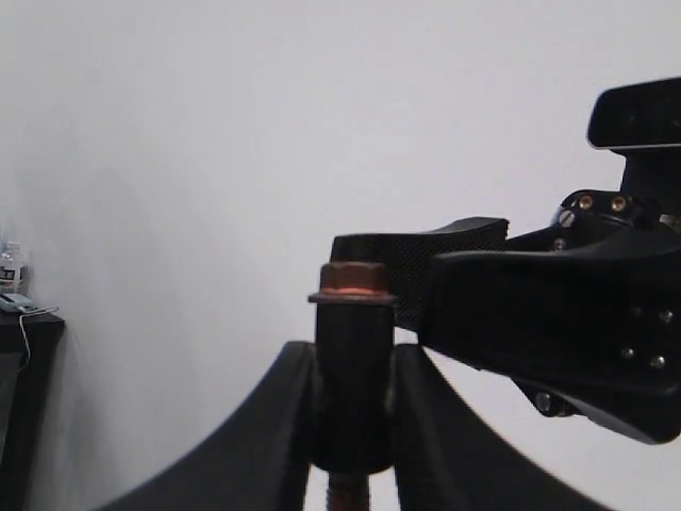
Prompt: distance camera the bright wall at 214,128
A) 94 centimetres
B) 158 centimetres
Response: A

Prompt: Of the point at 45,392 and the bolt at 353,278, which lies nearer to the camera?
A) the bolt at 353,278
B) the point at 45,392
Response: A

Prompt: the depth at the point at 277,47?
A) 84 centimetres
B) 152 centimetres
C) 274 centimetres
D) 47 centimetres
Response: A

Prompt: Quick one: depth of the point at 638,422?
A) 13 centimetres
B) 9 centimetres
C) 19 centimetres
Response: A

Prompt: Tell me the distance between the camera and the point at 321,66.
A) 80 centimetres
B) 47 centimetres
Response: A

Prompt: Please estimate how far the bright wall at 214,128 lies from the point at 638,422.
A) 175 centimetres
B) 90 centimetres
Response: B

Prompt: Give me the range from the camera to the point at 336,361.
A) 16 centimetres
B) 11 centimetres
Response: B

Prompt: Of the point at 478,484 and the point at 404,295, which is a longer way from the camera?
A) the point at 404,295
B) the point at 478,484
Response: A

